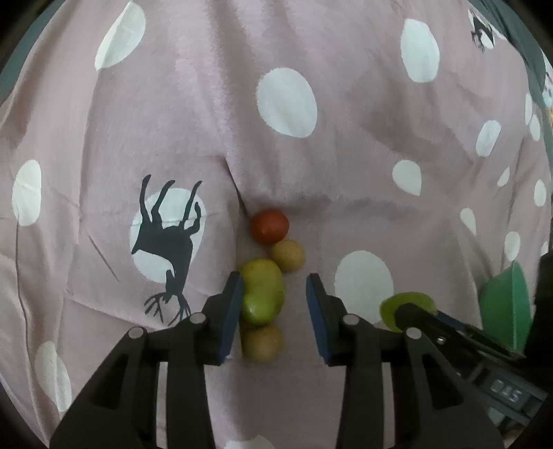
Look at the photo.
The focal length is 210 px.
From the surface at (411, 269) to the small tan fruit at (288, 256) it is 151 millimetres.
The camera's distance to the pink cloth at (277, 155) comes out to 159 millimetres.
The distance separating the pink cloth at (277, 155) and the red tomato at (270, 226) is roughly 55 millimetres.
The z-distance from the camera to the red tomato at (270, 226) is 158 millimetres.
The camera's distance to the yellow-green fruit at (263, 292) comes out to 123 millimetres.
